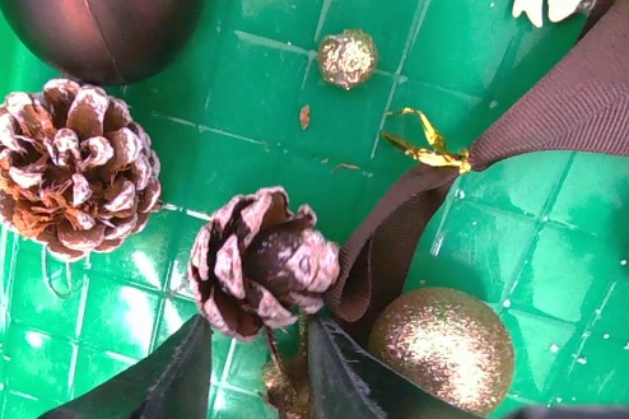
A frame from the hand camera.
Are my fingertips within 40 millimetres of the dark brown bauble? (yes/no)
no
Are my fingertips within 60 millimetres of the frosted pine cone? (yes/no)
yes
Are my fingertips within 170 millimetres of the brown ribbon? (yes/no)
yes
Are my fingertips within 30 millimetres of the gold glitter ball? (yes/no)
no
